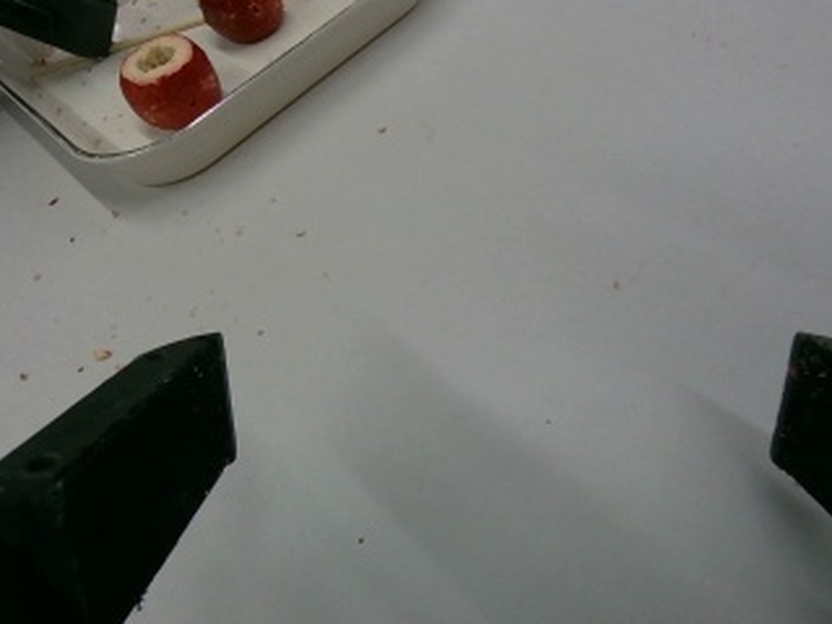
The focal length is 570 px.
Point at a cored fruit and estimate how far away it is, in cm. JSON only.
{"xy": [167, 74], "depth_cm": 17.8}
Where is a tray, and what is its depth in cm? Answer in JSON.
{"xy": [61, 84], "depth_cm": 22.9}
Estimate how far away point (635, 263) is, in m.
0.132
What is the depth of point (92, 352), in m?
0.151
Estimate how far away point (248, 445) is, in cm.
12.6
